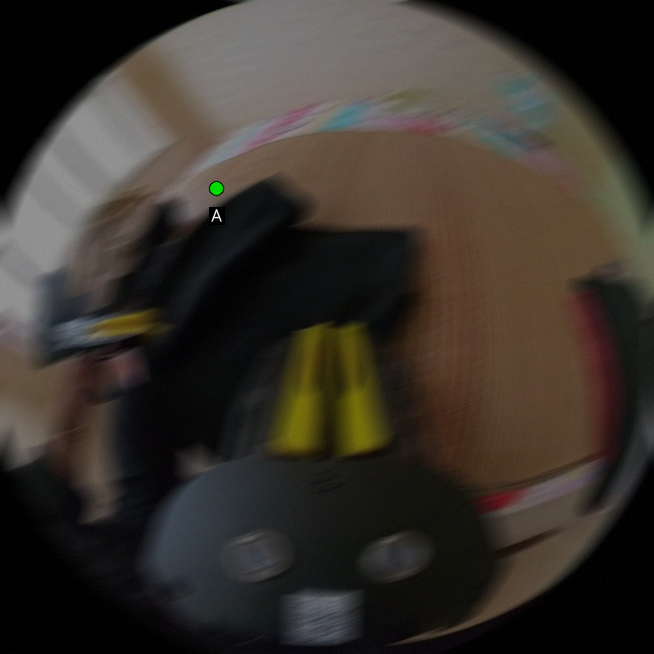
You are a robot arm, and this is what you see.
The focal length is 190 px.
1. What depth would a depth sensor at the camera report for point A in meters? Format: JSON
{"answer_m": 0.523}
